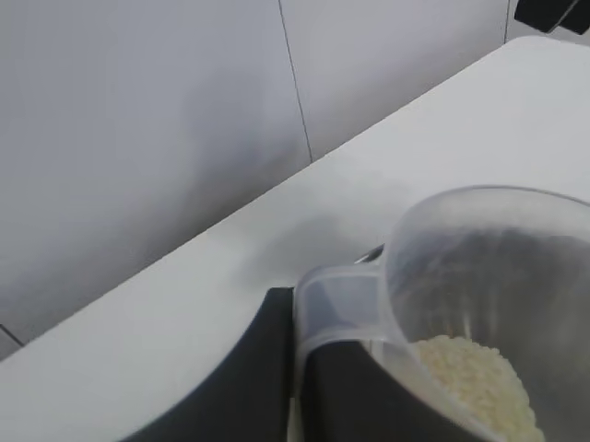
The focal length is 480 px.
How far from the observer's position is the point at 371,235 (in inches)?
16.94

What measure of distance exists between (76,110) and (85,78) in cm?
2.9

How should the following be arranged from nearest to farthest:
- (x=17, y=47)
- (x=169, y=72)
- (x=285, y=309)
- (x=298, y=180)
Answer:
1. (x=285, y=309)
2. (x=17, y=47)
3. (x=169, y=72)
4. (x=298, y=180)

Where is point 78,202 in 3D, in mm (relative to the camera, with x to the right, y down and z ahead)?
(-209, -3, 447)

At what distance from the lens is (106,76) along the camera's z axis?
0.407m

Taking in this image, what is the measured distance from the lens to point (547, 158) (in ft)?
1.488

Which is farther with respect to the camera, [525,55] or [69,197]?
[525,55]

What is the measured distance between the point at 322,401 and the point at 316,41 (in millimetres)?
503

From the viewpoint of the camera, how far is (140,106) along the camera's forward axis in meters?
0.438

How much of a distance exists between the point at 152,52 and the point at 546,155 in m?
0.379

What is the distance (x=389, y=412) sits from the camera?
0.066 m

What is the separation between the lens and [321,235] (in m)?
0.457

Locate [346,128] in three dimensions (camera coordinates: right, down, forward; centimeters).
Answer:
(6.0, -10.3, 62.6)

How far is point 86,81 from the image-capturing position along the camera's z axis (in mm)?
399

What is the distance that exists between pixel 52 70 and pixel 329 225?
0.273 metres

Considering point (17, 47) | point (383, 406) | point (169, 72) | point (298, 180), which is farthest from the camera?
point (298, 180)

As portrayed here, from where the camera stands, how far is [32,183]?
1.356ft

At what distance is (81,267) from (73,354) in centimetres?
9.6

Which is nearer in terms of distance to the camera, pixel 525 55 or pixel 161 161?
pixel 161 161

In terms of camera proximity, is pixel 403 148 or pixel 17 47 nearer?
pixel 17 47

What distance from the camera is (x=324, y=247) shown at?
441 mm

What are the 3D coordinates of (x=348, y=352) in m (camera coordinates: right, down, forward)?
(0.009, 0.027, 0.086)
